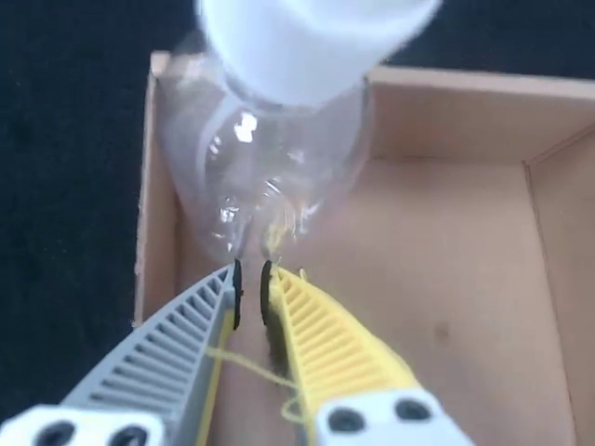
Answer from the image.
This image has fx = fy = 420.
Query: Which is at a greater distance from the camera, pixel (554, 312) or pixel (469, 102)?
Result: pixel (554, 312)
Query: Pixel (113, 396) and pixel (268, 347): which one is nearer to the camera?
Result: pixel (113, 396)
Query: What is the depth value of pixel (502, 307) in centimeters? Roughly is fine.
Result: 17 cm
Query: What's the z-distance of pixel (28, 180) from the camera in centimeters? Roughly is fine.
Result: 16 cm
